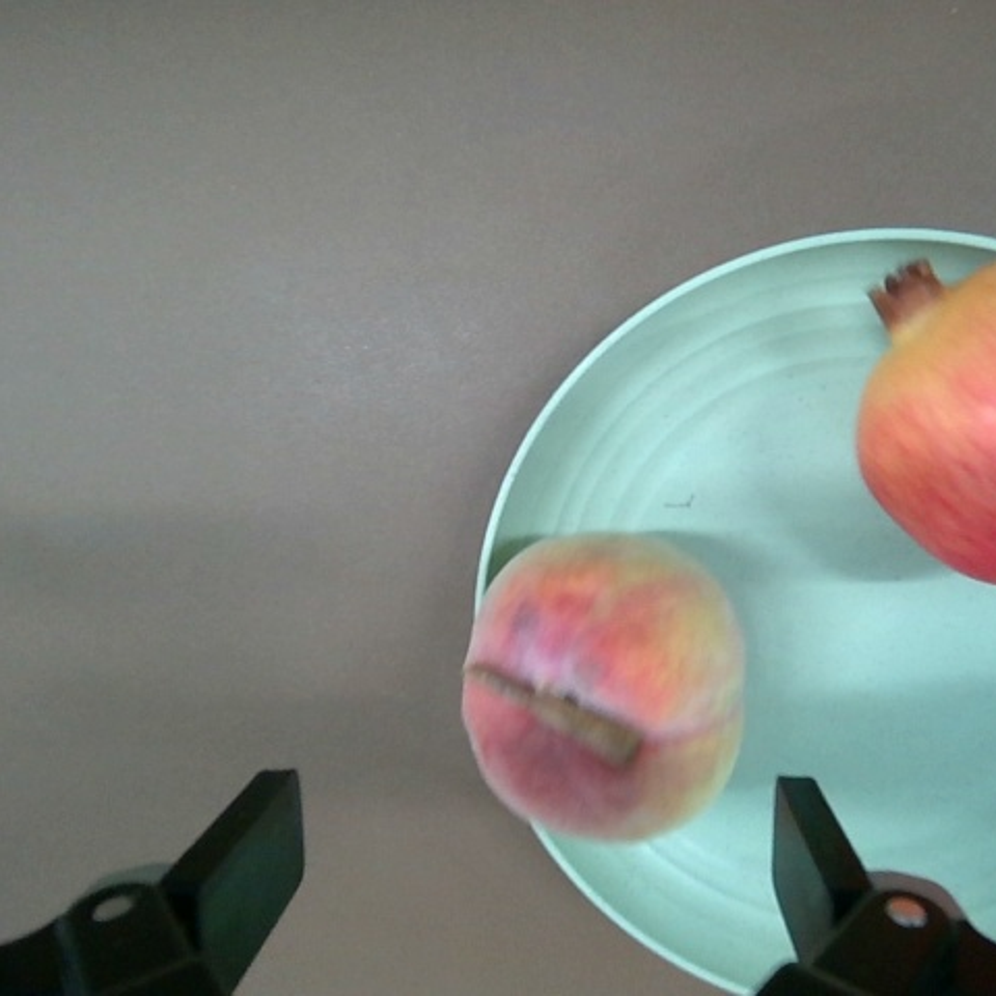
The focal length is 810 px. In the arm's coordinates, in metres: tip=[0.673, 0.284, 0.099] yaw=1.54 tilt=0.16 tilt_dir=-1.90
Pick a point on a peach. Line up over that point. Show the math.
Peach: pixel (604, 662)
Going straight down, the gripper lands at: (573, 739)
Error right in the image ≈ 0.007 m
Error up in the image ≈ 0.018 m
Image right, in the arm's axes = (cos(yaw), sin(yaw)) = (cos(1.54), sin(1.54)) = (0.031, 1.000)
Image up, in the arm's axes = (-sin(yaw), cos(yaw)) = (-1.000, 0.031)
Move = error right × image right + error up × image up = 0.007 × (0.031, 1.000) + 0.018 × (-1.000, 0.031) = (-0.018, 0.008) m
Target = tip + move = (0.673, 0.284) + (-0.018, 0.008) = (0.655, 0.292) m
Distance to move = √((-0.018)² + 0.008²) = 0.01970 m
Lined up before moving (within 0.02 m)? 0.01970 < 0.02, so yes
